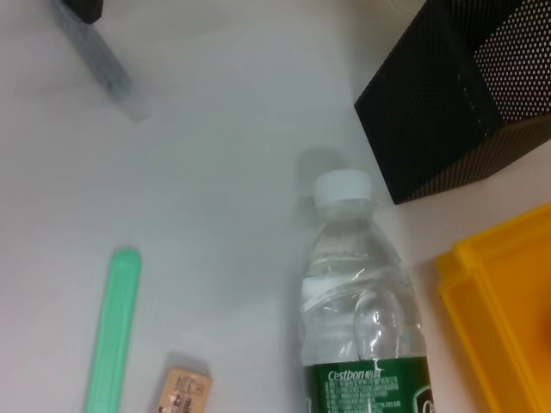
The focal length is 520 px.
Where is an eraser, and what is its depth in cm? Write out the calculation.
Pixel: (182, 392)
Edges: (162, 388), (207, 399)
Size in pixels = √((207 − 162)² + (399 − 388)²) = 46 px
Physical size ≈ 2.2 cm
Depth = focal length × physical size ÷ size in pixels = 520 × 2.2 ÷ 46 = 24.9 cm
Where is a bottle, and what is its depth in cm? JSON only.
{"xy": [366, 318], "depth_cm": 23.8}
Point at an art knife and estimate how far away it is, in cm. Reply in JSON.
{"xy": [112, 326], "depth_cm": 26.3}
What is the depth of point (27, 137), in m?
0.285
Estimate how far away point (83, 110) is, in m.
0.296
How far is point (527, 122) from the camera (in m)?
0.227
